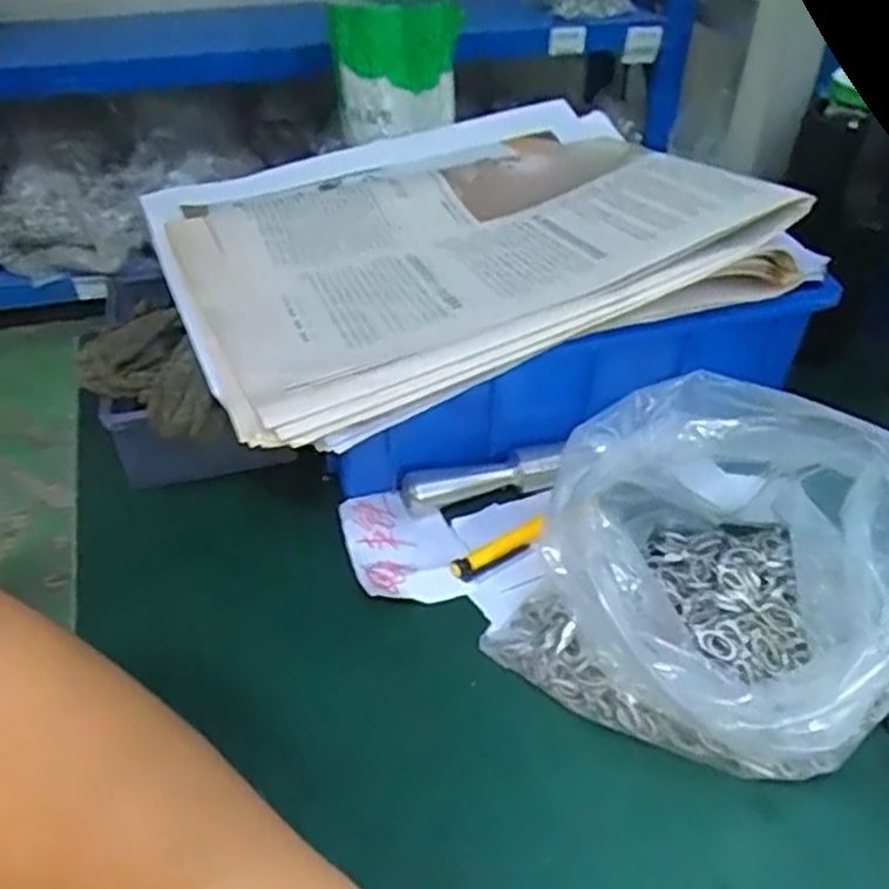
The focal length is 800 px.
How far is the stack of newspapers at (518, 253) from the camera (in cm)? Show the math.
Edges: (193, 352), (812, 196)
Physical size ≈ 35.0 cm
Size in the image = √((812 - 193)² + (352 - 196)²) = 638 px
Depth = focal length × physical size / size in the image = 800 × 35.0 / 638 = 43.9 cm
